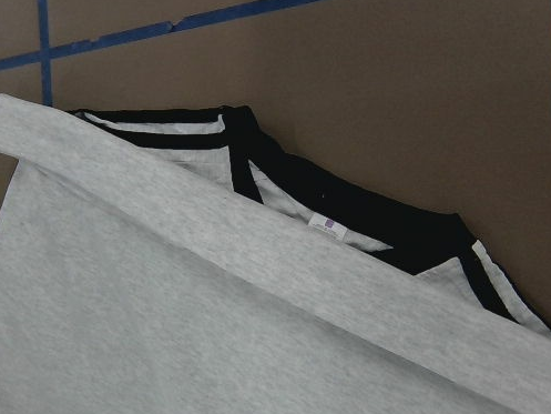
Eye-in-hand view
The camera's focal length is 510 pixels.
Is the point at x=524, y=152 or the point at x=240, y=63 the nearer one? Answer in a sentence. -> For the point at x=524, y=152 versus the point at x=240, y=63, closer to the camera is the point at x=524, y=152.
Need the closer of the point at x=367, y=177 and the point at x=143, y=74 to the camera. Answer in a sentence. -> Comparing the point at x=367, y=177 and the point at x=143, y=74, the smaller distance from the camera belongs to the point at x=367, y=177.
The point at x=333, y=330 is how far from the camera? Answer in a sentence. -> The distance between the lens and the point at x=333, y=330 is 35.3 centimetres.
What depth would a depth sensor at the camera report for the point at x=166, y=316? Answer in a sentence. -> The estimated depth of the point at x=166, y=316 from the camera is 39.2 centimetres.
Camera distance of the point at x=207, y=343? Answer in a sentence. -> From the viewpoint of this photo, the point at x=207, y=343 is 38.1 centimetres away.
